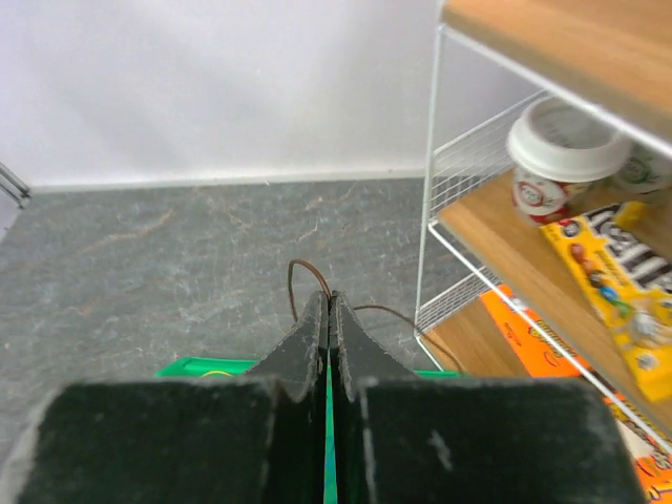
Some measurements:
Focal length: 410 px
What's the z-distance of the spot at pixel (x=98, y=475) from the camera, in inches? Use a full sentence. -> The camera is separated from the spot at pixel (x=98, y=475) by 1.2 inches.
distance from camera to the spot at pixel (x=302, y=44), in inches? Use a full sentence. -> The spot at pixel (x=302, y=44) appears at a camera distance of 22.3 inches.
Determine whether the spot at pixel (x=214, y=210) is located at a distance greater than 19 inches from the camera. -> Yep.
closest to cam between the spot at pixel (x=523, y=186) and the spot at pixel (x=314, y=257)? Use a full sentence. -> For the spot at pixel (x=523, y=186) versus the spot at pixel (x=314, y=257), closer to the camera is the spot at pixel (x=523, y=186).
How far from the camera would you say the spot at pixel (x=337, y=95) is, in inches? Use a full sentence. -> In camera coordinates, the spot at pixel (x=337, y=95) has a depth of 24.7 inches.
